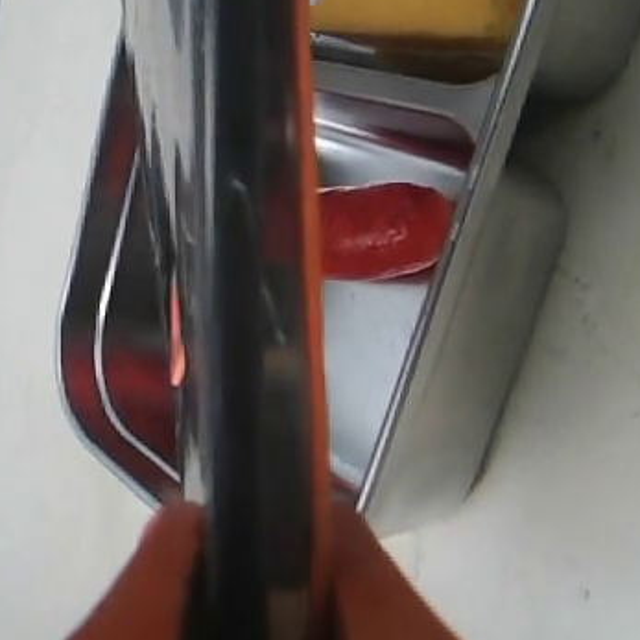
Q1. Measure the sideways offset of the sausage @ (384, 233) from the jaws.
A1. right 1.4 inches

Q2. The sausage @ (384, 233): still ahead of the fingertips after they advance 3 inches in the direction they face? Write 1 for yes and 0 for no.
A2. 1

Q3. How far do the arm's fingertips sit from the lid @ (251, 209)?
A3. 2.4 inches

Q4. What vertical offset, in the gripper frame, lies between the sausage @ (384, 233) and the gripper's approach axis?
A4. up 0.3 inches

